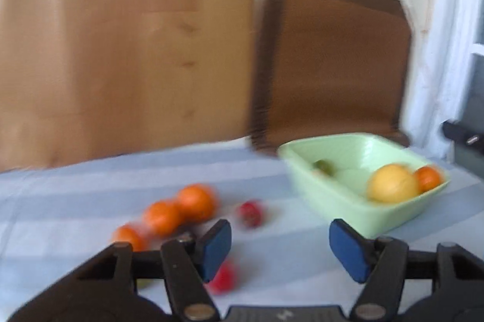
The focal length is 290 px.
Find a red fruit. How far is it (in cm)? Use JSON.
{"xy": [251, 213], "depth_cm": 27.8}
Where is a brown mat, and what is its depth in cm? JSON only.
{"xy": [332, 62], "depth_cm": 50.5}
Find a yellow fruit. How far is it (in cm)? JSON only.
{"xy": [393, 188], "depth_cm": 30.3}
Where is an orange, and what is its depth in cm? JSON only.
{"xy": [428, 178], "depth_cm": 32.4}
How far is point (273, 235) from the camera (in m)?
0.281
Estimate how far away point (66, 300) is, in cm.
5.1
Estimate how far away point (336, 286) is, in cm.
22.8
